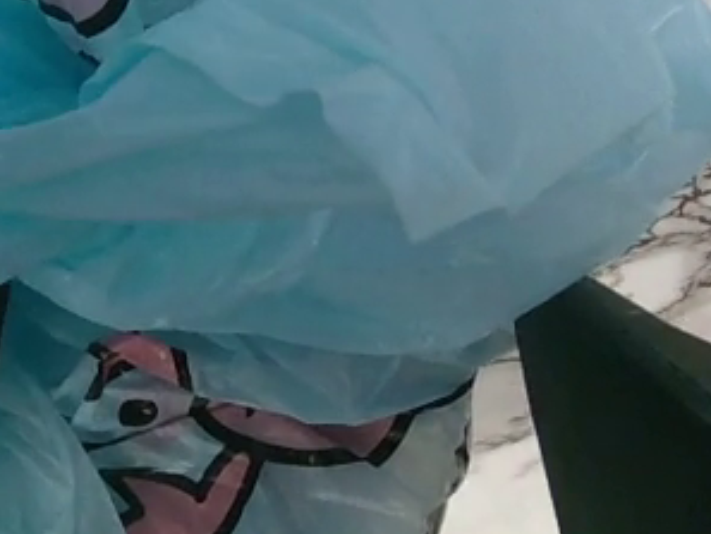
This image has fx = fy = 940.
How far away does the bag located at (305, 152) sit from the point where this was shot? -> 0.097 m
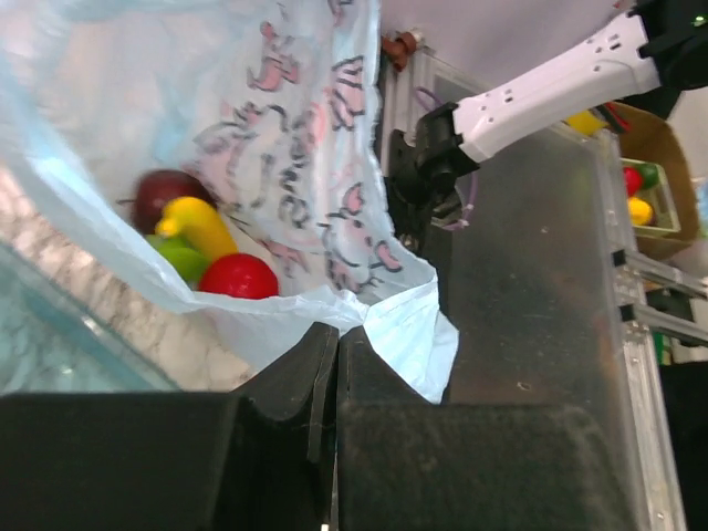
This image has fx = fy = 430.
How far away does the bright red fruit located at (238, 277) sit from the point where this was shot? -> 0.358 m
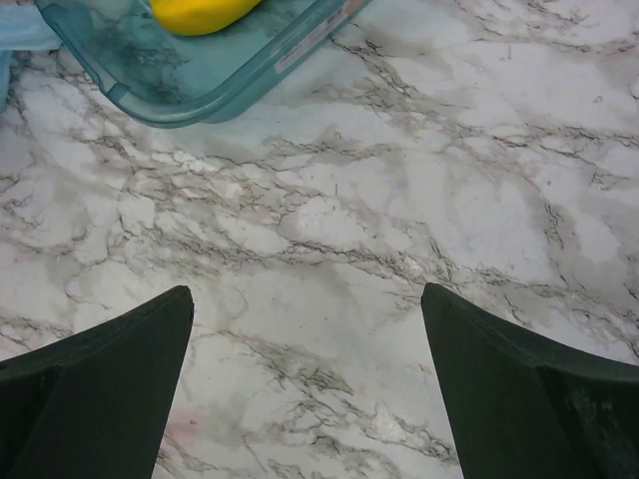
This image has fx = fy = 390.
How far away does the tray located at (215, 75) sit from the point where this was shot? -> 0.394 m
